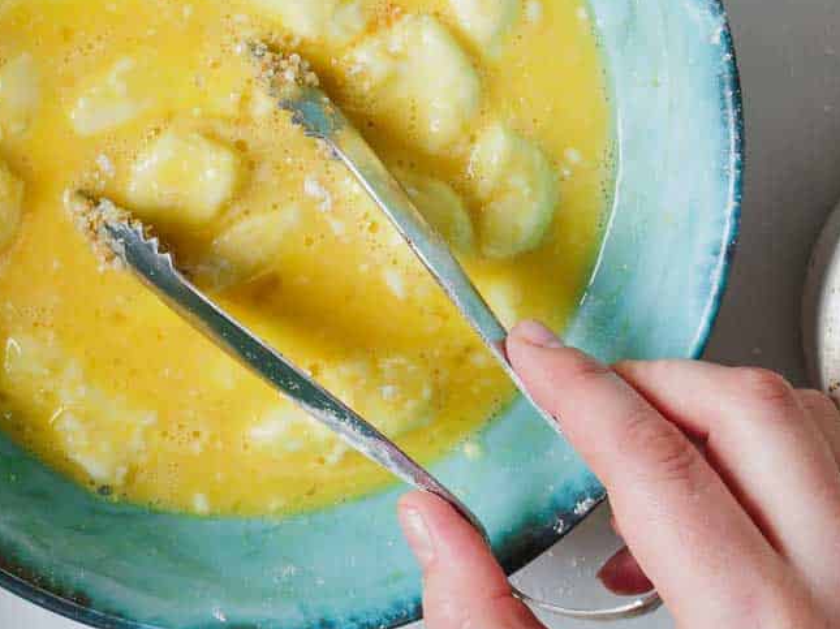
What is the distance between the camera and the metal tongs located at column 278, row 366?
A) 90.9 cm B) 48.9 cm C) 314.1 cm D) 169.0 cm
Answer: B
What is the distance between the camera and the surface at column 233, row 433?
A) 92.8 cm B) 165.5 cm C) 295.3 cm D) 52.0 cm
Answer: D
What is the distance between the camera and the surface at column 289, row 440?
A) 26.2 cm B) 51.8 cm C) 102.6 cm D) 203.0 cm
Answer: B
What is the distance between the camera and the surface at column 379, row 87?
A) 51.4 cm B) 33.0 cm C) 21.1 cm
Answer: A
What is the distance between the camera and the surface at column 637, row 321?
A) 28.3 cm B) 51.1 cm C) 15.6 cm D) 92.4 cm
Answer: B
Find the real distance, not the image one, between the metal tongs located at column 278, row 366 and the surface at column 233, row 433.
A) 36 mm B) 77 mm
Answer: A
